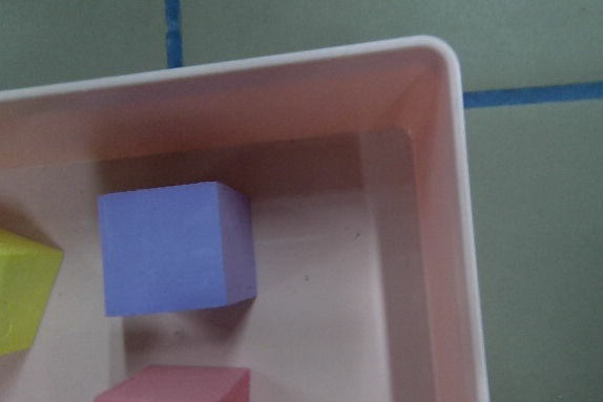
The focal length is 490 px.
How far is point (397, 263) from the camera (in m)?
0.286
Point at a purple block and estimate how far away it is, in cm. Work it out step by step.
Pixel: (179, 254)
Edge pixels: (103, 254), (251, 241)
Apparent size = √((251 − 103)² + (254 − 241)²) = 149 px
Actual size ≈ 7.8 cm
Depth = focal length × actual size ÷ apparent size = 490 × 7.8 ÷ 149 = 25.7 cm
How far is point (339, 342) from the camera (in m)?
0.287
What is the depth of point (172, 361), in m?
0.294
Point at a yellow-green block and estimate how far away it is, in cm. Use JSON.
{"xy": [28, 262], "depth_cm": 27.6}
